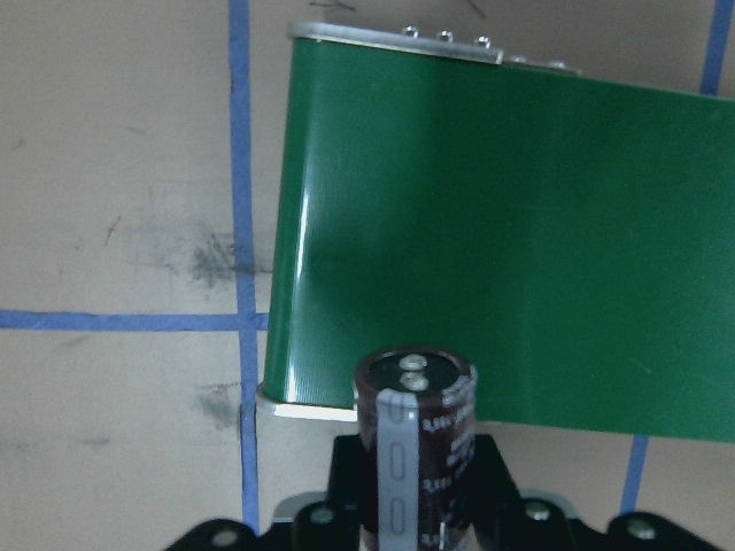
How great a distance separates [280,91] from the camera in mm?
276

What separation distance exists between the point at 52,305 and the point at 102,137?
4.01 inches

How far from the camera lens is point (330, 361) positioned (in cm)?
23.0

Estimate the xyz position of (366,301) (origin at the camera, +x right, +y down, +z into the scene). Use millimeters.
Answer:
(-2, 11, 225)

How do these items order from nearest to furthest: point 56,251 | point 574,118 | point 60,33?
point 574,118, point 60,33, point 56,251

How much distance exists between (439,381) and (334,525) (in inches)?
1.73

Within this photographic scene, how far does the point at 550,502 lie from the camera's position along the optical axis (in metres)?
0.115

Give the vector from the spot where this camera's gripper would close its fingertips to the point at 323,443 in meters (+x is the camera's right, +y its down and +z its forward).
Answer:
(-0.042, 0.047, 0.169)

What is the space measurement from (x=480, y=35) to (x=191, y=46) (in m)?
0.147

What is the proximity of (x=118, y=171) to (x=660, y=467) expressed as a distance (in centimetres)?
37.1

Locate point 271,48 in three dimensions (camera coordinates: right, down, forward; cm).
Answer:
(-5.1, -11.5, 27.0)

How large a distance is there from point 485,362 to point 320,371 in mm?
72

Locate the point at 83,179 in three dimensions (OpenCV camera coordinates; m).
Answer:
(-0.155, -0.051, 0.285)

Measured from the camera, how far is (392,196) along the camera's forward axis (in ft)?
0.708

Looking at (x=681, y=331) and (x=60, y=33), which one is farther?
(x=60, y=33)

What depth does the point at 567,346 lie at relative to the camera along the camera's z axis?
0.765 feet

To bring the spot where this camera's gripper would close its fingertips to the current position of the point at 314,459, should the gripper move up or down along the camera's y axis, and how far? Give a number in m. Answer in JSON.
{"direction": "down", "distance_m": 0.058}

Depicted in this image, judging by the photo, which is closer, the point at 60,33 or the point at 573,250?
the point at 573,250

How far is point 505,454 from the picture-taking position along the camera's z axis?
334 mm

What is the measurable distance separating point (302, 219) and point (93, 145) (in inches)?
5.58

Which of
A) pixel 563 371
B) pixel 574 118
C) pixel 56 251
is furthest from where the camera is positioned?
pixel 56 251

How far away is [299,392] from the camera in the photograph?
0.233 metres

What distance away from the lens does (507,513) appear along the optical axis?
0.378 ft

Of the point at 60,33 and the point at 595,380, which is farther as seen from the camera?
the point at 60,33

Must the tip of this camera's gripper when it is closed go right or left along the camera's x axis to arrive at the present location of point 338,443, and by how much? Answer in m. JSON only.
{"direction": "left", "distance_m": 0.022}

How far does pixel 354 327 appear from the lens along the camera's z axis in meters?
0.227

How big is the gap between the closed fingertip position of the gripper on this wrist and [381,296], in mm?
81
